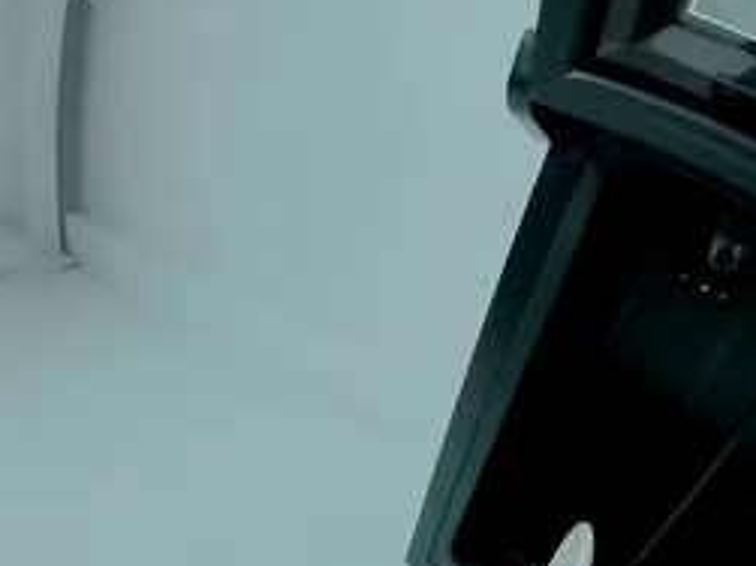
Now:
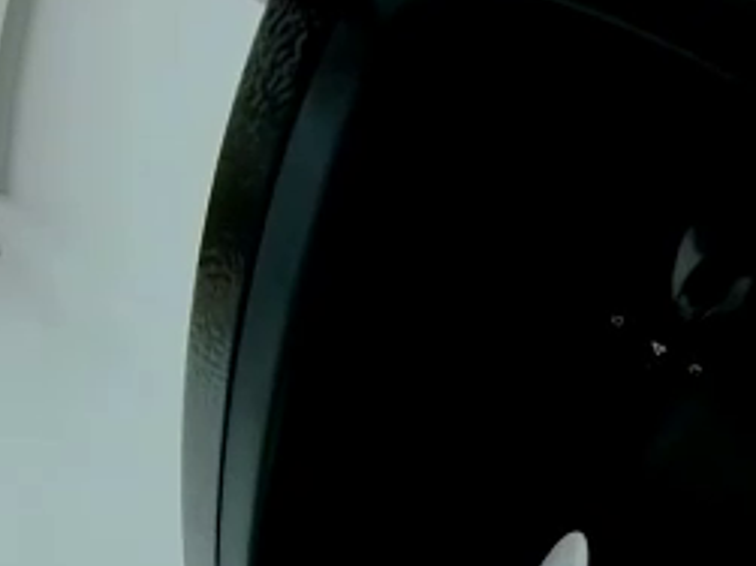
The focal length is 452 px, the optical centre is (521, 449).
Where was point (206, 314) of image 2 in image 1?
[513, 275]
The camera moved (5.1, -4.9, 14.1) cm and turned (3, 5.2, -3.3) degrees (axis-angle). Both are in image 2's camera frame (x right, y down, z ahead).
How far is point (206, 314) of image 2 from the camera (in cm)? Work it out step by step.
Match in image 1: (513, 275)
Lens distortion: too large to triangulate
Depth by eye ≈ 8.9 cm
